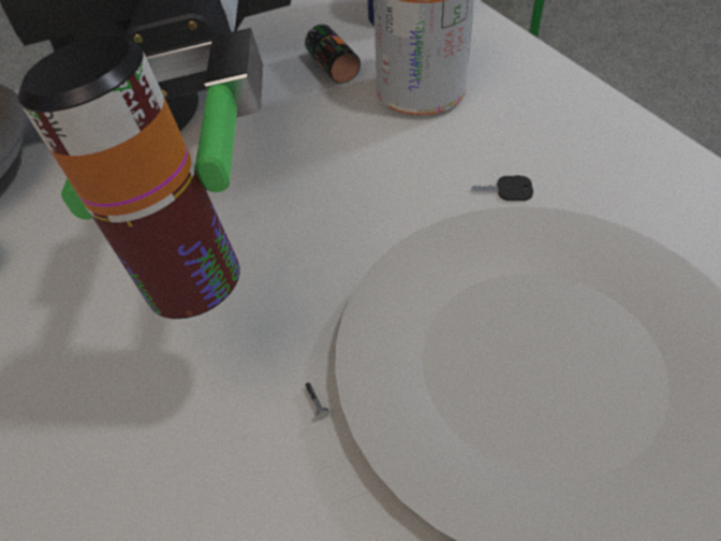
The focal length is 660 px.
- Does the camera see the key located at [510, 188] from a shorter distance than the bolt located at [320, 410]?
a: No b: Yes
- a: No
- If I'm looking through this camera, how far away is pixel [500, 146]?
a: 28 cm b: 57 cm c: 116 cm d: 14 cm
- b: 57 cm
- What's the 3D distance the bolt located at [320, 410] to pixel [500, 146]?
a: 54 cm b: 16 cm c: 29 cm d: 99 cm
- c: 29 cm
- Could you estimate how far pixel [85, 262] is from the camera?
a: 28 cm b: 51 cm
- b: 51 cm
